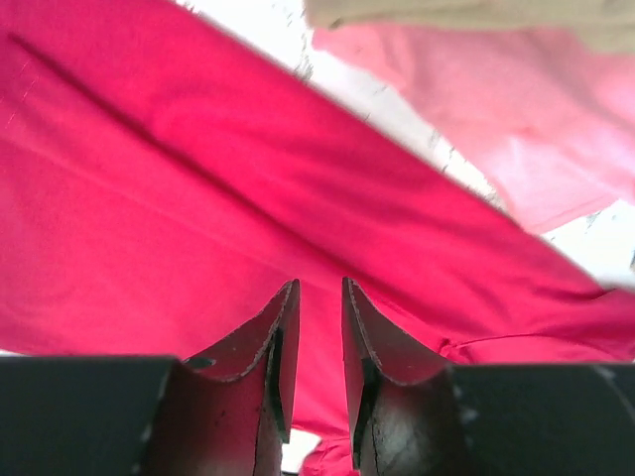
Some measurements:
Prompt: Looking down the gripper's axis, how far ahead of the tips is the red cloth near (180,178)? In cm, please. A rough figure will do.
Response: 10 cm along the approach axis.

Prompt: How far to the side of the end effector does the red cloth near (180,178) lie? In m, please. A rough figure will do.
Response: Just about 0.09 m left.

